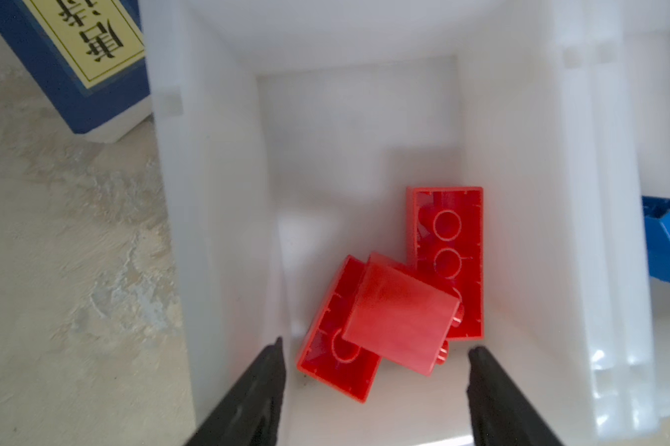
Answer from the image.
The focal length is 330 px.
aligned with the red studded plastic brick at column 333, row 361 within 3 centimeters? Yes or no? no
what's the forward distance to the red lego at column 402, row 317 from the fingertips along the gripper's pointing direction 3 centimeters
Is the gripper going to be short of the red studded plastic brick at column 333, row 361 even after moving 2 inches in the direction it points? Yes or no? no
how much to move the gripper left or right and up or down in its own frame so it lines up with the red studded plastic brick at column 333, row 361 2 centimeters to the left / 4 centimeters down
